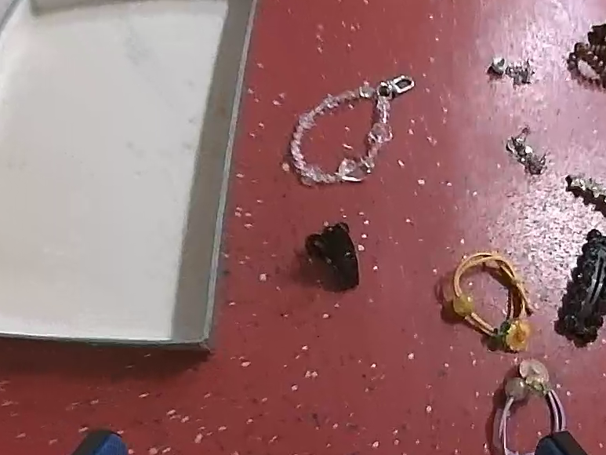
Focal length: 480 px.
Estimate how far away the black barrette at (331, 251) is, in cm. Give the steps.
Real size ≈ 3.7 cm
Edges: (323, 229), (345, 289)
Apparent size = √((345 - 323)² + (289 - 229)²) = 64 px
Depth = focal length × real size / apparent size = 480 × 3.7 / 64 = 27.8 cm
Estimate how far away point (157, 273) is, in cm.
26.6
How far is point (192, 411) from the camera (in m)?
0.25
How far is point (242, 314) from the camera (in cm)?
26.7
